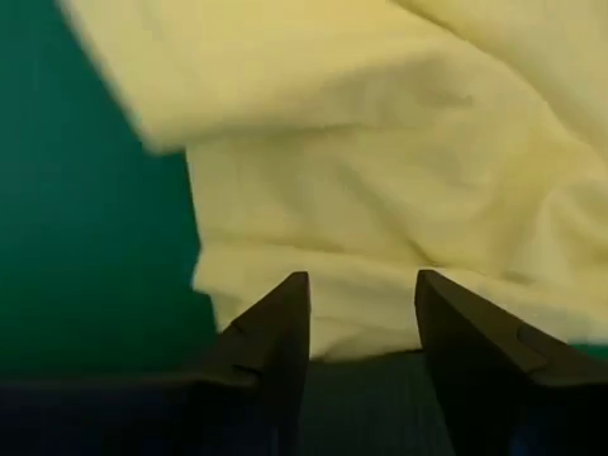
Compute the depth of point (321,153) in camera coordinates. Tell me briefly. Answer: The range from the camera to point (321,153) is 0.140 m.
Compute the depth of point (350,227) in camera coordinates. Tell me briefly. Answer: The range from the camera to point (350,227) is 0.149 m.
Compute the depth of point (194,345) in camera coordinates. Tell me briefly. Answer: The range from the camera to point (194,345) is 0.166 m.
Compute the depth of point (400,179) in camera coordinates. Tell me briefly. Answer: The range from the camera to point (400,179) is 0.144 m.
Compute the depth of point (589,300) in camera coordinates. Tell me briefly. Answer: The range from the camera to point (589,300) is 0.160 m.
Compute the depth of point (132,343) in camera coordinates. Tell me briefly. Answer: The range from the camera to point (132,343) is 0.164 m.
